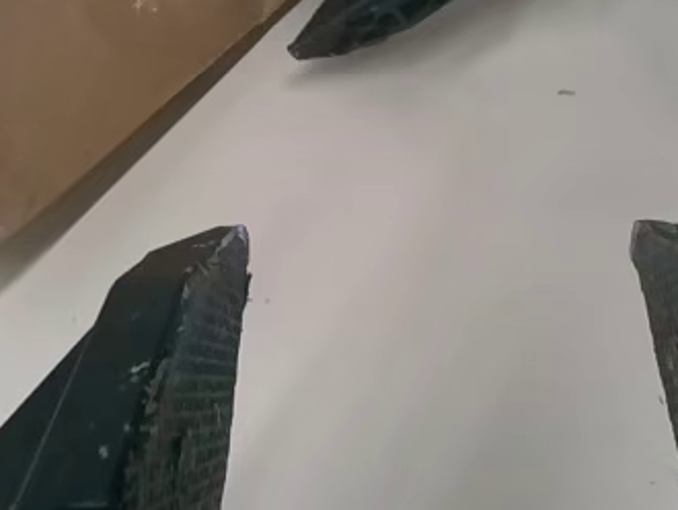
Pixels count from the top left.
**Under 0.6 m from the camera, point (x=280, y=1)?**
Yes.

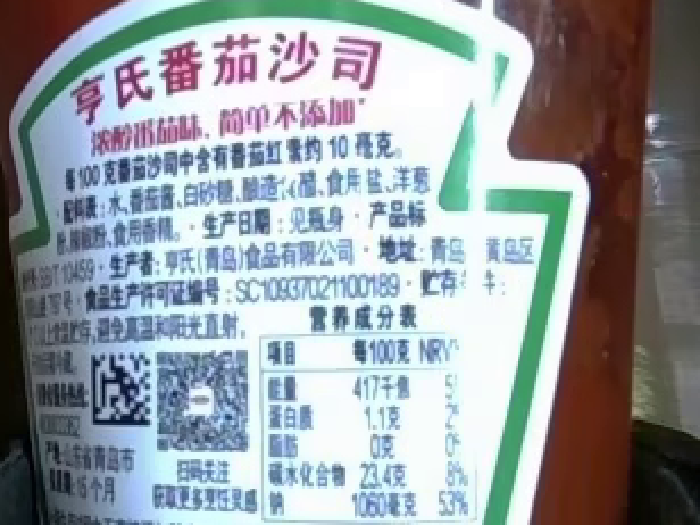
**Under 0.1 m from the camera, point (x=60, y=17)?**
Yes.

